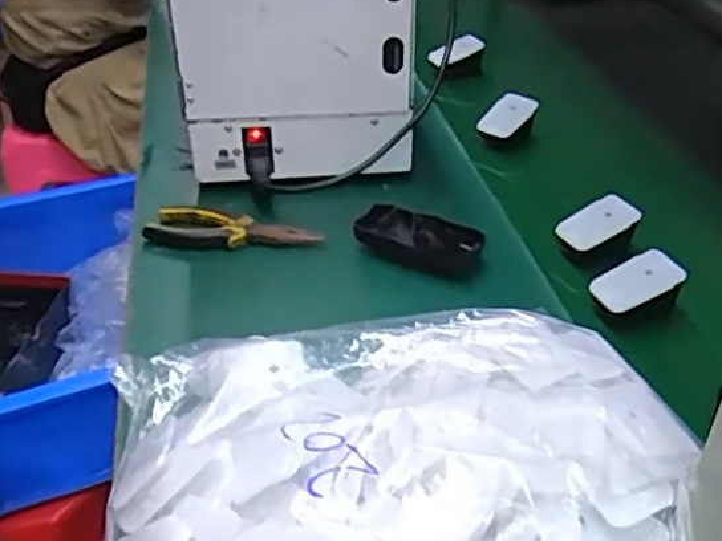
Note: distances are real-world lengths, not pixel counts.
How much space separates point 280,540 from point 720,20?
1315mm

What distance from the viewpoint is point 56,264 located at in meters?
1.059

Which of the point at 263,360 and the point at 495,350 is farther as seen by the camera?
the point at 263,360

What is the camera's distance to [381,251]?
71.3 cm

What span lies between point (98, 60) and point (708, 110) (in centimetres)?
107.2

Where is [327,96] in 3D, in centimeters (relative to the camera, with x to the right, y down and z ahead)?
(-3.1, -16.4, 77.9)

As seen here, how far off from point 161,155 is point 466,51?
1.457ft

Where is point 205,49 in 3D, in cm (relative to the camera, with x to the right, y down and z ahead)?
(-13.7, -19.5, 73.7)

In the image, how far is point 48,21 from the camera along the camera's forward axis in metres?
1.423

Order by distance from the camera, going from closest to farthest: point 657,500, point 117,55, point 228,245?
1. point 657,500
2. point 228,245
3. point 117,55

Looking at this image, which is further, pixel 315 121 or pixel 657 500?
pixel 315 121

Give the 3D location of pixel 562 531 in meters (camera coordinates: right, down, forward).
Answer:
(0.110, 0.142, 0.429)

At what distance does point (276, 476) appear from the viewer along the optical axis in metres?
0.442

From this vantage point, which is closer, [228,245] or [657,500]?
[657,500]

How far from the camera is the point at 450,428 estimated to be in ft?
1.501

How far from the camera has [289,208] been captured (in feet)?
2.603

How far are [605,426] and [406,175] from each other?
43.9cm

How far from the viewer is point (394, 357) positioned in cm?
52.5

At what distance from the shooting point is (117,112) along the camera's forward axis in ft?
4.727

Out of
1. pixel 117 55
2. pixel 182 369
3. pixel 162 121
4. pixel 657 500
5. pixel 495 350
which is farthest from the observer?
pixel 117 55

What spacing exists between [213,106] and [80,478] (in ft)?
1.280

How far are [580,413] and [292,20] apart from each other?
44.9 centimetres

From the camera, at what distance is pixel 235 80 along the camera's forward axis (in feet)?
2.477
